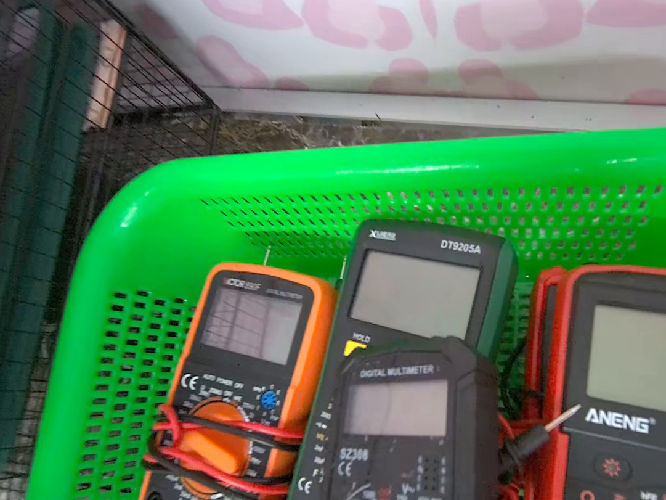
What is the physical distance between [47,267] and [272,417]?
17.3cm

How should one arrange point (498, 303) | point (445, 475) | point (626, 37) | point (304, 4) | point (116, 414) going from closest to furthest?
point (445, 475) → point (498, 303) → point (626, 37) → point (116, 414) → point (304, 4)

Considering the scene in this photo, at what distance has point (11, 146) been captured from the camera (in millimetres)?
292

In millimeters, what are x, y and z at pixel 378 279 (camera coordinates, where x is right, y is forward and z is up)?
(24, 208, -14)

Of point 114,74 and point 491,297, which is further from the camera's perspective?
point 114,74

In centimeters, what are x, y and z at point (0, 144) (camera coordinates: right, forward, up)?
(-18.6, 28.9, 5.4)

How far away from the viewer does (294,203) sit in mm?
243

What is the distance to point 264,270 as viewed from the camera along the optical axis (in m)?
0.246

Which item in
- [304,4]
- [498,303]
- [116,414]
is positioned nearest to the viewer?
[498,303]

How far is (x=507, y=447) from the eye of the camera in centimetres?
14.0

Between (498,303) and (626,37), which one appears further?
(626,37)

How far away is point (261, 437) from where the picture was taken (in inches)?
8.09

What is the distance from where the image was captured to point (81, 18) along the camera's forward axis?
33.2 centimetres

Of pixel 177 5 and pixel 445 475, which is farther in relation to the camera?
pixel 177 5

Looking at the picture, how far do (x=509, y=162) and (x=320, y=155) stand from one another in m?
0.092

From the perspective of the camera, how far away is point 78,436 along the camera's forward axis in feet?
0.834

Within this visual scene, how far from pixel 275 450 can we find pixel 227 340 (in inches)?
2.51

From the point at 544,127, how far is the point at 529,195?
12.8 cm

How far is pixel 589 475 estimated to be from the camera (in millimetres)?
128

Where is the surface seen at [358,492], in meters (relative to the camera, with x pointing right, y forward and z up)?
(0.009, 0.143, -0.081)

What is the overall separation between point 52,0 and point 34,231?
13.3 centimetres

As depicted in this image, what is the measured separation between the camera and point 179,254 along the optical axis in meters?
0.293

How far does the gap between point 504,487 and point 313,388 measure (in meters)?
0.110
